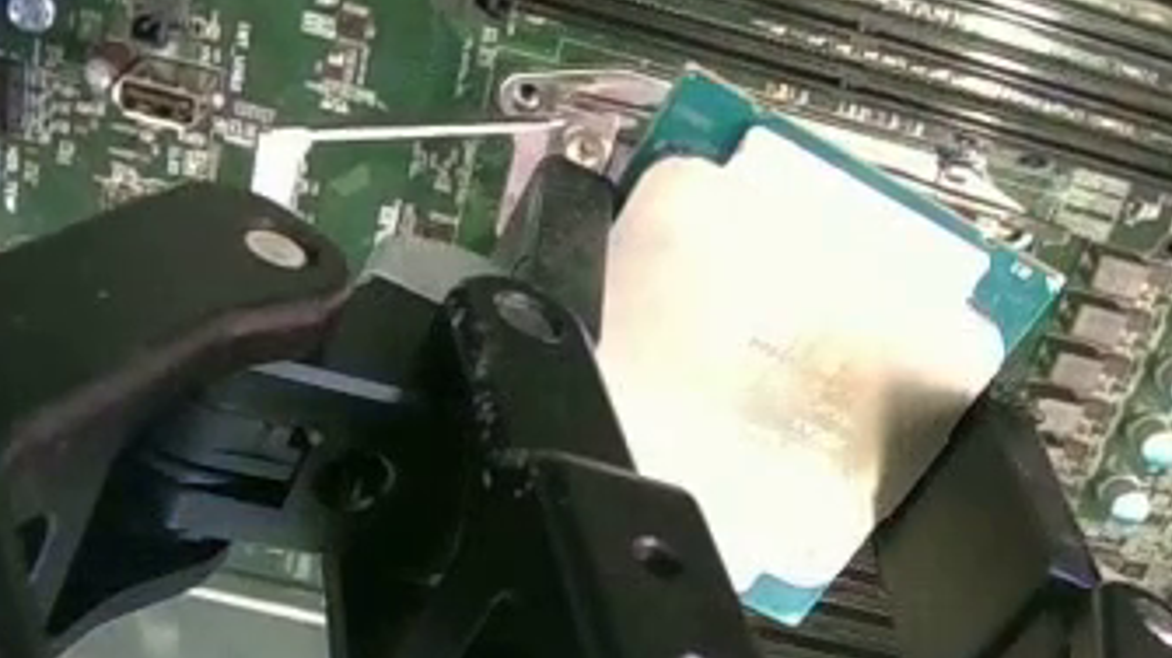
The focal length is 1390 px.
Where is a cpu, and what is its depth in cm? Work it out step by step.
Location: (795, 362)
Opposite edges: (620, 210), (929, 462)
Size in the image = √((929 - 620)² + (462 - 210)²) = 399 px
Physical size ≈ 4.2 cm
Depth = focal length · physical size / size in the image = 1390 · 4.2 / 399 = 14.6 cm
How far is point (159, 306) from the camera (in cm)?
9.2
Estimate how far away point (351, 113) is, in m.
0.255
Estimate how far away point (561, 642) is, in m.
0.080
